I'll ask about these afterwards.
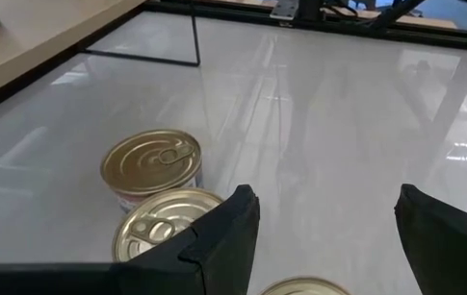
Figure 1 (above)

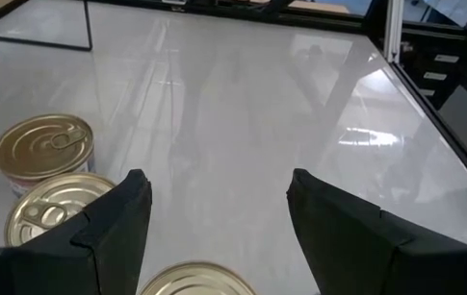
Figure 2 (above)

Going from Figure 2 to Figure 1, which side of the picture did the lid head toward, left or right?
Right.
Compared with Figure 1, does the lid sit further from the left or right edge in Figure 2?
Right.
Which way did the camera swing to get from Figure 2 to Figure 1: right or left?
Left.
